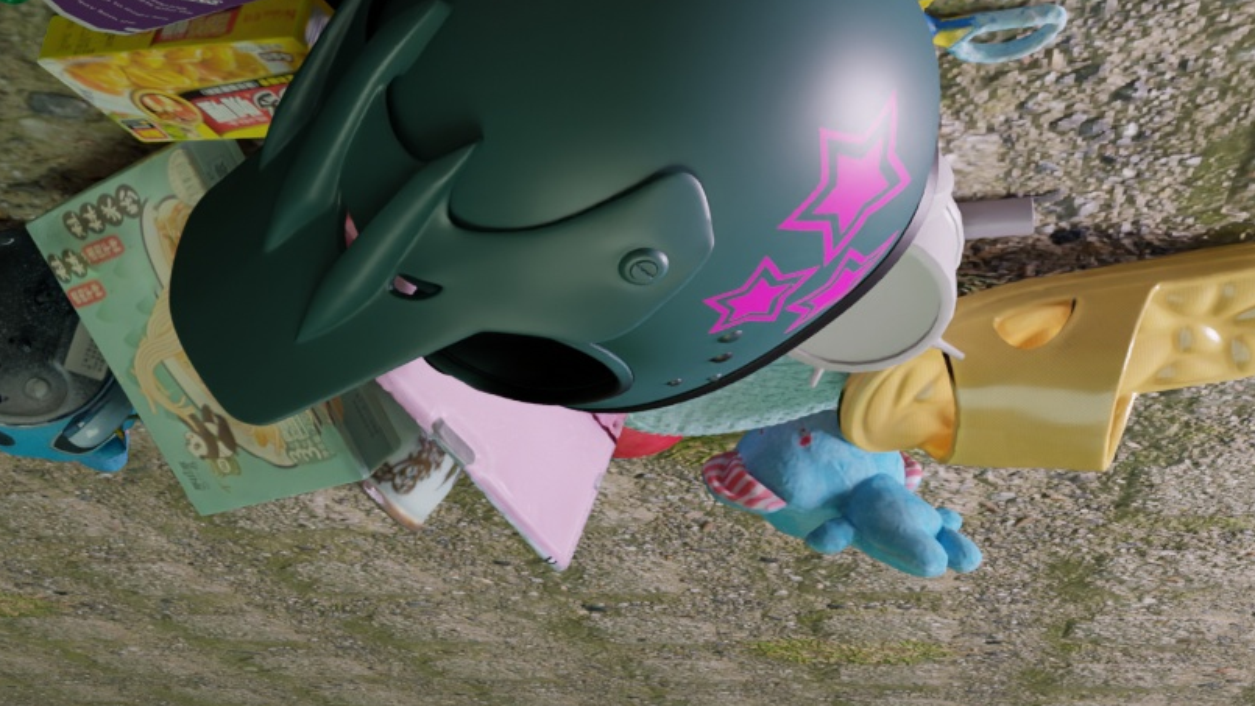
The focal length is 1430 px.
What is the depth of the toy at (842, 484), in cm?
96.3
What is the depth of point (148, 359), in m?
0.740
